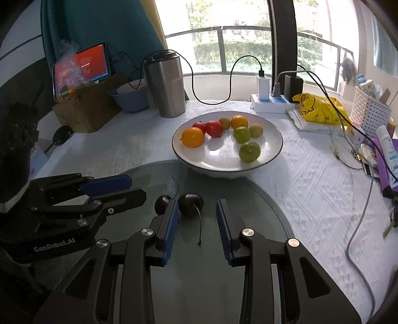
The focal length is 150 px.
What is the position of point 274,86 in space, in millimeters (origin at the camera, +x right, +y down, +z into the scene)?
(205, -199, 328)

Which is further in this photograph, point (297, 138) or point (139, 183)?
point (297, 138)

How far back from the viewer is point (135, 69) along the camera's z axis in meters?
0.479

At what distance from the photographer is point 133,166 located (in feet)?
0.843

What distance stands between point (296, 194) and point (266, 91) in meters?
0.269

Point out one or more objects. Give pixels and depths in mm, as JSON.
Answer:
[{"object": "stemmed cherry", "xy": [191, 204], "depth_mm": 161}, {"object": "white bowl", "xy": [274, 154], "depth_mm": 188}, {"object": "steel tumbler", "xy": [166, 87], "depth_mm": 319}]

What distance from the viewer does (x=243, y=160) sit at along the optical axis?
8.20 inches

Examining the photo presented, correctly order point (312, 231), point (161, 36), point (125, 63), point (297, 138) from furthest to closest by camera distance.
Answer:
point (125, 63) > point (161, 36) > point (297, 138) > point (312, 231)

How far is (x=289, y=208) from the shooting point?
0.513 feet

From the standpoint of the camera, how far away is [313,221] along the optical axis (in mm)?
134

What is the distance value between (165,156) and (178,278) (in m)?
0.196

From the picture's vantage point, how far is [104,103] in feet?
1.317

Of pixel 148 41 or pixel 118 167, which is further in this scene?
pixel 148 41

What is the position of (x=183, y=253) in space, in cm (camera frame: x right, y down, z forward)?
(-1.4, 9.4, 14.0)

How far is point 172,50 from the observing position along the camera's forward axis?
302 millimetres

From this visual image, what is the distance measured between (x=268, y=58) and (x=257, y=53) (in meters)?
0.142

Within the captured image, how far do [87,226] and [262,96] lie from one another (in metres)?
0.406

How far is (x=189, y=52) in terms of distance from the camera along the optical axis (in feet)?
5.191
